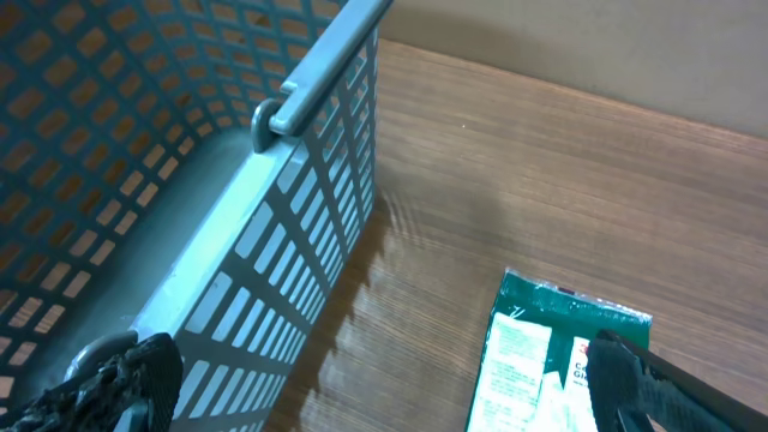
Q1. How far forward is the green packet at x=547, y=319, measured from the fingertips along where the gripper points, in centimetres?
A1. 21 cm

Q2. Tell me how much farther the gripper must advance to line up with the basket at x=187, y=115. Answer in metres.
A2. 0.37 m

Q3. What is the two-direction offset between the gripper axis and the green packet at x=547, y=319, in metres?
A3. Right by 0.15 m, down by 0.17 m

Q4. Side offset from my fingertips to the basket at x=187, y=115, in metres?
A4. Left by 0.23 m

